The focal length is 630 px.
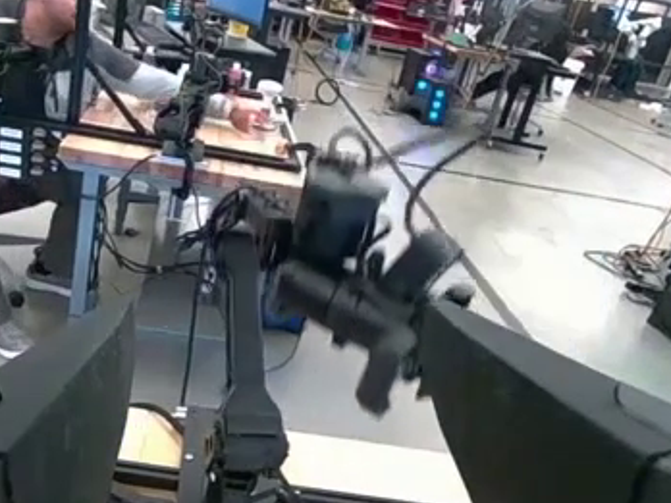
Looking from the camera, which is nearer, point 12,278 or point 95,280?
point 95,280

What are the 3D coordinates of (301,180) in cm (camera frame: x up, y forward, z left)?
(22.4, 196.4, 11.1)

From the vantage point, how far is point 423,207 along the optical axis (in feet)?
15.021

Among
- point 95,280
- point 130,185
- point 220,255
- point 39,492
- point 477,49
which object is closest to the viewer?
point 39,492

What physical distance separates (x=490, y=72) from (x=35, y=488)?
6.075 m

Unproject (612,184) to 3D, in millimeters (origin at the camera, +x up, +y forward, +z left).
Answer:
(603, 5933, -2373)

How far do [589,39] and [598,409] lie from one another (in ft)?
20.629

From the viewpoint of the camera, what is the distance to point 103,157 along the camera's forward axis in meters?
1.756

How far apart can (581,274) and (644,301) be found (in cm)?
35.4

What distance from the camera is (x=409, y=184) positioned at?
4.933 m

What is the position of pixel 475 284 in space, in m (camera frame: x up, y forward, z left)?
(-0.173, 3.614, -0.740)

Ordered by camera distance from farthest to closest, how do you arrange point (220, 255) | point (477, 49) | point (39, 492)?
1. point (477, 49)
2. point (220, 255)
3. point (39, 492)

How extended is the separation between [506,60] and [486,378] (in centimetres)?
587.3

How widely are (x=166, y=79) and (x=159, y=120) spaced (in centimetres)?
23.6

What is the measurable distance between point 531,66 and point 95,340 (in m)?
5.984

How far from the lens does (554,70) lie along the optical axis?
5572 mm

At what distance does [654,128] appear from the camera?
6.072m

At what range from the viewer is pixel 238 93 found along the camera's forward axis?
8.354 feet

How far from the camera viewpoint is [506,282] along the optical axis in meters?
3.752

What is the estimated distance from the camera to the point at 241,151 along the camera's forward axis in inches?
79.80

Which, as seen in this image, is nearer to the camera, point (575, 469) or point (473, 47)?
point (575, 469)

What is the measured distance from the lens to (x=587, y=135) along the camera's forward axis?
655.0 cm

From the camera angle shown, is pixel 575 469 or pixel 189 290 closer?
pixel 575 469
